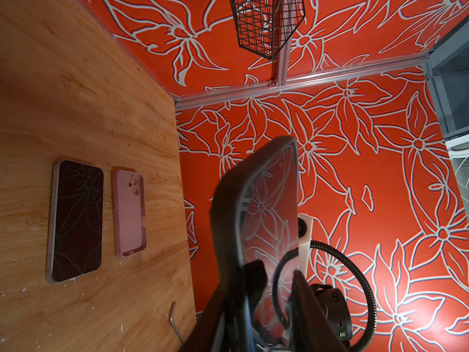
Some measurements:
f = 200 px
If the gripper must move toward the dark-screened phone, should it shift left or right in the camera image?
left
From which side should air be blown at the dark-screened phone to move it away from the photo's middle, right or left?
right
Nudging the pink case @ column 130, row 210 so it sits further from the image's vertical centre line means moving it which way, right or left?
left
